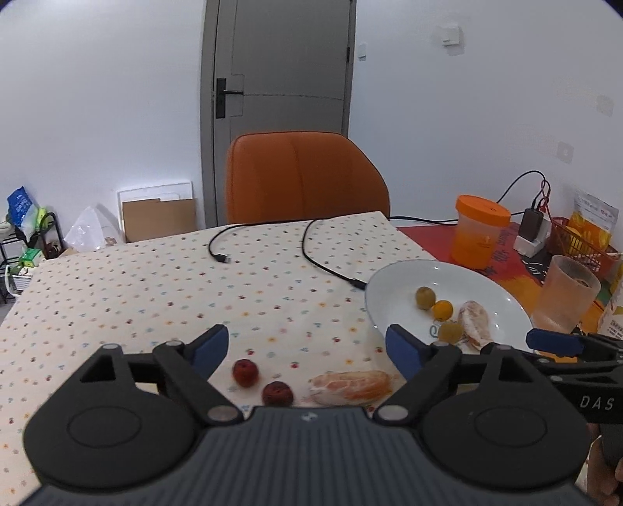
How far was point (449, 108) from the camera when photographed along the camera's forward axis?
3.000ft

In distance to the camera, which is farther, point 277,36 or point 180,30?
point 277,36

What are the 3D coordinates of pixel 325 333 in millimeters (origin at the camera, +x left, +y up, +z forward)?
(-18, -79, 301)

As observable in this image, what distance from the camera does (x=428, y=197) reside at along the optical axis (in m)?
1.153

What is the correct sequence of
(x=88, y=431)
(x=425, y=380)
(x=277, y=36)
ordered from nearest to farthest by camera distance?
(x=88, y=431), (x=425, y=380), (x=277, y=36)

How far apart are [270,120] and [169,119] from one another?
1.910 feet

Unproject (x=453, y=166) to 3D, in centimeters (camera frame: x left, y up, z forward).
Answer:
(-55.8, 36.1, 97.6)

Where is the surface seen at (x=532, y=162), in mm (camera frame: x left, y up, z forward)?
(-672, 293, 641)

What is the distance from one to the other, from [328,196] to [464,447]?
0.735 metres

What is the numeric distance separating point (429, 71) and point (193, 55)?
3.940 ft

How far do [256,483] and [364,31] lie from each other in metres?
1.880

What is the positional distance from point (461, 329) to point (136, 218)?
5.460ft

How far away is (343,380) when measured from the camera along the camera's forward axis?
228 mm

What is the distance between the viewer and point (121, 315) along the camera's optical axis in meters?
0.293

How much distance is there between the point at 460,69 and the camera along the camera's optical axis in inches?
31.42

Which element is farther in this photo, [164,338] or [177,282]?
[177,282]

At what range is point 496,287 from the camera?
32.5cm

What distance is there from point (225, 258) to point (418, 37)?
1.264 m

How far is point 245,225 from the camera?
1.690 ft

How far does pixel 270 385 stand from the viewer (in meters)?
0.220

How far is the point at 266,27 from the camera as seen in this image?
1230 millimetres

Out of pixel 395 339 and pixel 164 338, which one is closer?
pixel 395 339

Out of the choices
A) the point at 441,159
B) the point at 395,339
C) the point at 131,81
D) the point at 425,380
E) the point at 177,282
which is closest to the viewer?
the point at 425,380
